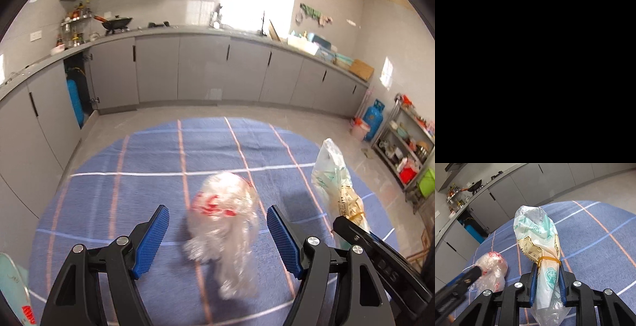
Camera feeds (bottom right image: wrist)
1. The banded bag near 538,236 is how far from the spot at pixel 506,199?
Close to 60.7in.
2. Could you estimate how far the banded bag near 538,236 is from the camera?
Somewhere near 4.7in.
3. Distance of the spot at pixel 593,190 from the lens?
Around 49.6in.
